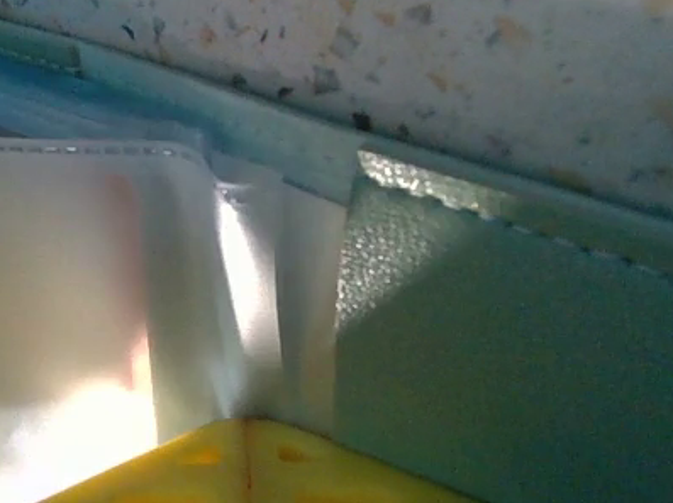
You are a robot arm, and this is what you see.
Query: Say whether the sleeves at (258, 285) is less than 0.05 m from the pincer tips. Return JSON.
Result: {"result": true}
